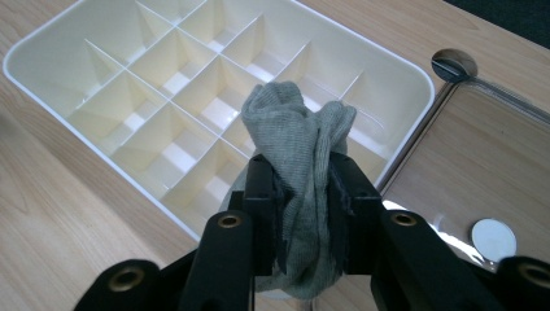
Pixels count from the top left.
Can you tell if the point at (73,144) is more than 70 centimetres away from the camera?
No
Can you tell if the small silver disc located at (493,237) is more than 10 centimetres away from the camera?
Yes
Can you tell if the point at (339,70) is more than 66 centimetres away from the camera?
No
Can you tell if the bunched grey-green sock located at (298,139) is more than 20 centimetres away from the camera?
No
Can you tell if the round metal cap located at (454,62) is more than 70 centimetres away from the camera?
No
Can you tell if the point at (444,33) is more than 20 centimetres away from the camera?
Yes
